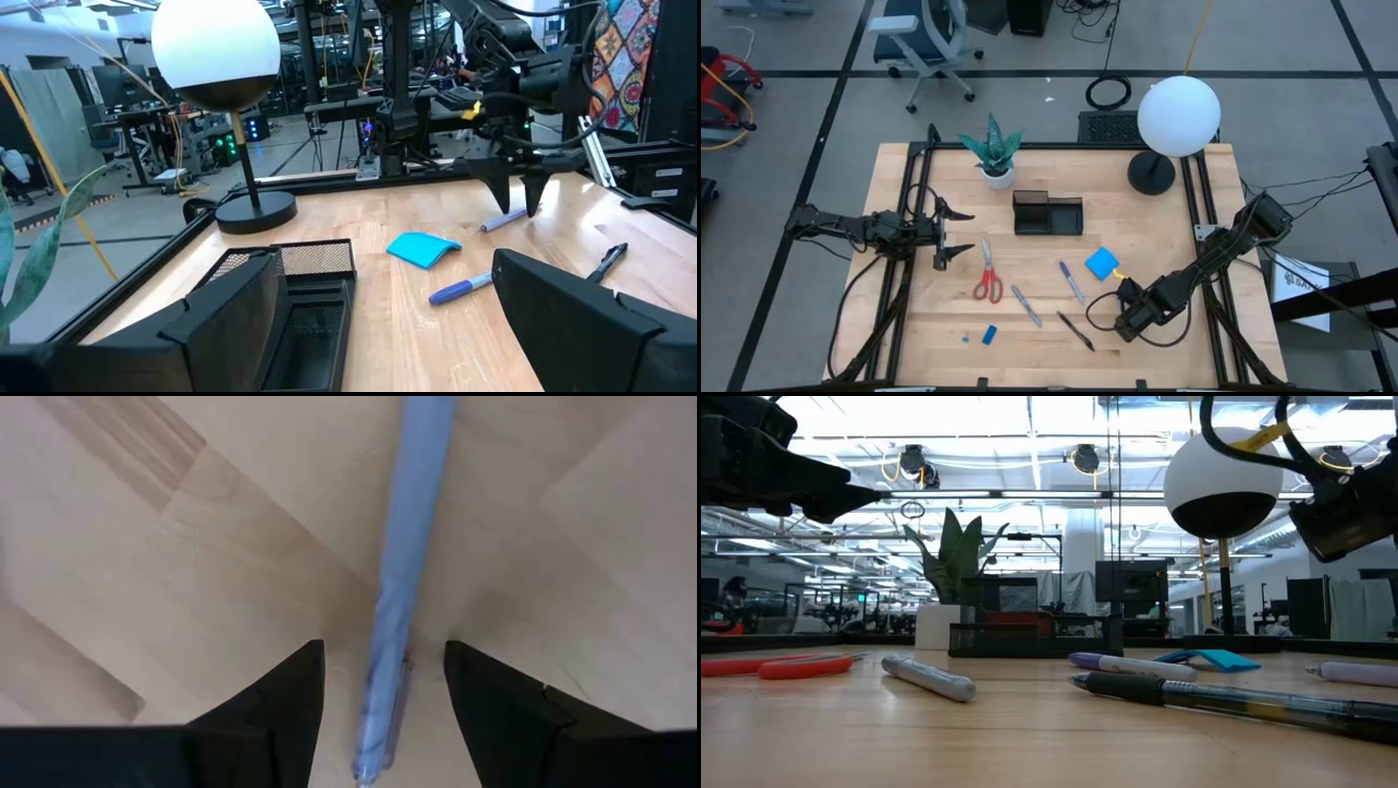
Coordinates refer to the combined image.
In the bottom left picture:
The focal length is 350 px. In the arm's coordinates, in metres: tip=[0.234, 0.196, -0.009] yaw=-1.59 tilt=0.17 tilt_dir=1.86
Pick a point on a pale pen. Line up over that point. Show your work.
Pale pen: at (398, 582)
Spot straight below the gripper: (384, 653)
Offset right in the image ~ 0.004 m
Offset up in the image ~ 0.024 m
Image right, in the arm's axes = (cos(yaw), sin(yaw)) = (cos(-1.59), sin(-1.59)) = (-0.019, -1.000)
Image up, in the arm's axes = (-sin(yaw), cos(yaw)) = (1.000, -0.019)
Move = offset right * image right + offset up * image up = 0.004 * (-0.019, -1.000) + 0.024 * (1.000, -0.019) = (0.024, -0.004) m
Goal = tip + move = (0.234, 0.196) + (0.024, -0.004) = (0.258, 0.192) m
Distance to move = sqrt(0.024**2 + (-0.004)**2) = 0.024 m
Lined up to begin with (within 0.02 m)? 0.024 >= 0.02, so no
